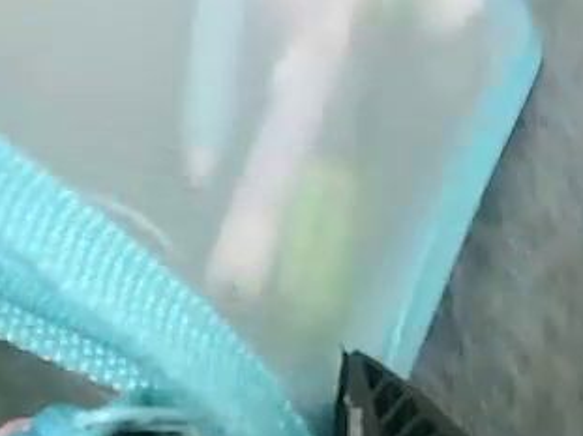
camera-to-pixel <150, 418> distance ... 109 mm
proximity winner pixel <522, 128> vs the stationery at <295, 174> ... the stationery at <295, 174>
depth to pixel <87, 173> ... 215 mm
measured depth of pixel <6, 34> ... 221 mm
pixel <90, 12> depth value ... 228 mm
